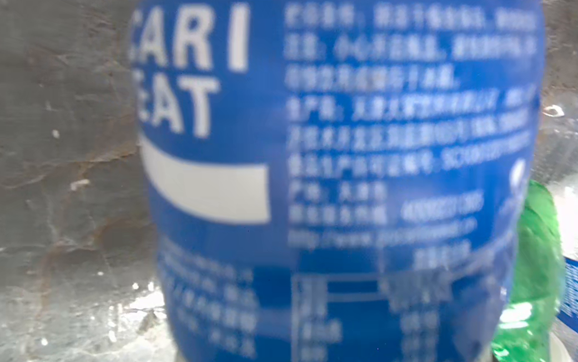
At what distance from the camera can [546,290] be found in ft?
0.34

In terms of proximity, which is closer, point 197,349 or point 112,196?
point 197,349

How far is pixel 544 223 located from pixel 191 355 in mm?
106

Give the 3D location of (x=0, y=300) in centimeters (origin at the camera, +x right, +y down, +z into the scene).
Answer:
(-7.8, 3.0, 12.1)

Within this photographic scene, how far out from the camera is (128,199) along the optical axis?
0.12 metres

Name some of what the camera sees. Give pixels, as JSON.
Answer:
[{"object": "blue-labelled bottle", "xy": [330, 181]}]

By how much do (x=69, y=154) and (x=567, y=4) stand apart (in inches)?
8.14

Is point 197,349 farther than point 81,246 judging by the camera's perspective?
No

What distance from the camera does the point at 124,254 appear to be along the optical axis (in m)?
0.13

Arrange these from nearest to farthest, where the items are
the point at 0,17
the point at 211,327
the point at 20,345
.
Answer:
1. the point at 211,327
2. the point at 0,17
3. the point at 20,345

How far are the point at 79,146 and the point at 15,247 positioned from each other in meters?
0.03

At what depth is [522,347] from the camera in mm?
108

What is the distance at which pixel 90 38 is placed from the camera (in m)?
0.11

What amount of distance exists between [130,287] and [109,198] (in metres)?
0.03

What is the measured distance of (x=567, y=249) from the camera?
13.4 cm

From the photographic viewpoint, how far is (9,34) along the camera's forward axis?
0.341 ft

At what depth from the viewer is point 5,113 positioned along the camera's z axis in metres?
0.11

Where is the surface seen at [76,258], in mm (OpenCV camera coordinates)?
(-61, 20, 123)
